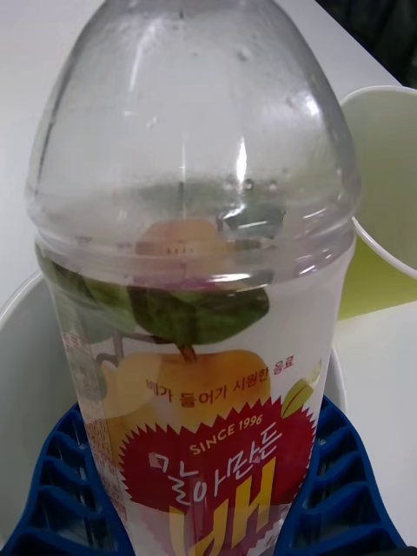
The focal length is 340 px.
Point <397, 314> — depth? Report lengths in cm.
Around 50.6 cm.
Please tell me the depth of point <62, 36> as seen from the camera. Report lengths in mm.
Around 564 mm.
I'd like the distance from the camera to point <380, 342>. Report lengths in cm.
That's 48.5 cm.
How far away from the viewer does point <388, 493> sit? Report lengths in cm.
The camera is 41.3 cm from point <388, 493>.
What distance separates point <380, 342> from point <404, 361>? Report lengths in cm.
That's roughly 4.2 cm.
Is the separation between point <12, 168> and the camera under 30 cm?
no
